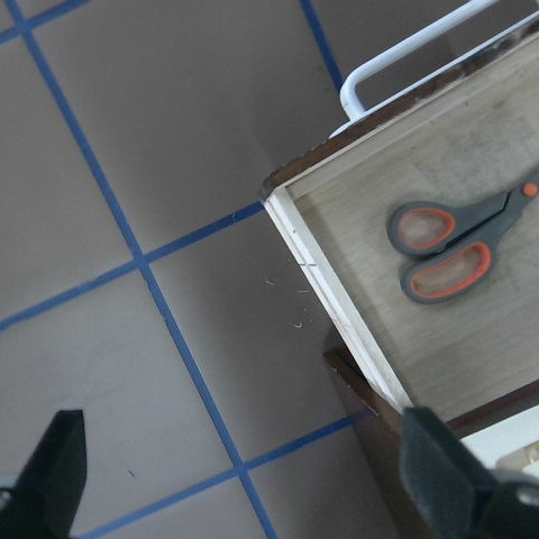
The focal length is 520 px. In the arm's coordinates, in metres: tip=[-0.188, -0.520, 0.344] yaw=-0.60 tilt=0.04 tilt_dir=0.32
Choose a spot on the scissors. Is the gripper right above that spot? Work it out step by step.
Scissors: pixel (459, 238)
Spot straight below the gripper: (202, 304)
Offset right in the picture ≈ 0.186 m
Offset up in the picture ≈ 0.064 m
Picture right, in the arm's axes = (cos(yaw), sin(yaw)) = (cos(-0.60), sin(-0.60)) = (0.825, -0.565)
Picture up, in the arm's axes = (-sin(yaw), cos(yaw)) = (0.565, 0.825)
Move = offset right * picture right + offset up * picture up = 0.186 * (0.825, -0.565) + 0.064 * (0.565, 0.825) = (0.190, -0.052) m
Goal = tip + move = (-0.188, -0.520) + (0.190, -0.052) = (0.002, -0.572) m
Distance to move = sqrt(0.190^2 + (-0.052)^2) = 0.197 m
Lined up (within 0.02 m)? 0.197 >= 0.02, so no
